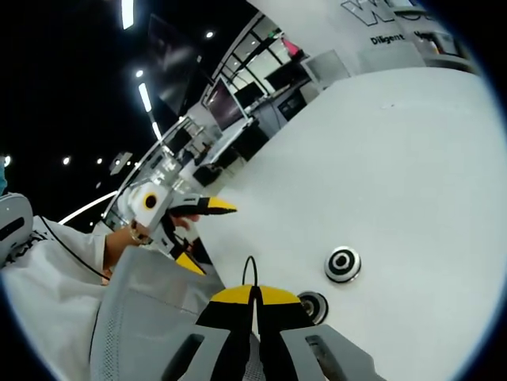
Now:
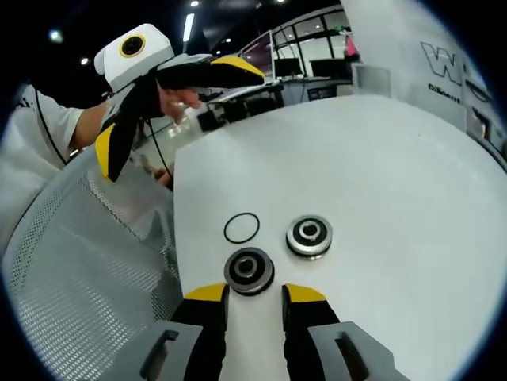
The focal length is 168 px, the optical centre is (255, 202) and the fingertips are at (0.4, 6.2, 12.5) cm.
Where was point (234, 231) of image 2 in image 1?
[282, 282]
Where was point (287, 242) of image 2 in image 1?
[328, 276]
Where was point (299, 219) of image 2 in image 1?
[330, 255]
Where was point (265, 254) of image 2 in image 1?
[314, 293]
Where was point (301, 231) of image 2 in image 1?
[335, 264]
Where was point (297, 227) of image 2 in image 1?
[331, 262]
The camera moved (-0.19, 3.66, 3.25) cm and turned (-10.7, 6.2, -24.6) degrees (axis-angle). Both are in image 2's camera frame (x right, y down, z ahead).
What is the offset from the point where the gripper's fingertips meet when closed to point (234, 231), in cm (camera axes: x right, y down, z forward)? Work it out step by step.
In image 1: (282, 282)
Lens distortion: too large to triangulate
Depth by eye ≈ 19.0 cm
Right of the camera = (x - centre x) × depth / focal length = (234 - 255) × 19.0 / 168 = -2.4 cm
Down from the camera = (y - centre y) × depth / focal length = (231 - 202) × 19.0 / 168 = 3.3 cm
Offset = (right, down, depth) - fingertips = (-2.4, 3.3, 19.0) - (0.4, 6.2, 12.5) = (-2.8, -2.9, 6.5) cm
If I closed now, would that point be between the fingertips? no
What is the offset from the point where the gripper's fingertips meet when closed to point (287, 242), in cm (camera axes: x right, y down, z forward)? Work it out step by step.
In image 1: (328, 276)
Lens distortion: too large to triangulate
Depth by eye ≈ 14.8 cm
Right of the camera ≈ 3.0 cm
Down from the camera ≈ 3.7 cm
Offset = (right, down, depth) - fingertips = (3.0, 3.7, 14.8) - (0.4, 6.2, 12.5) = (2.6, -2.5, 2.3) cm
If I closed now, would that point be between the fingertips? no
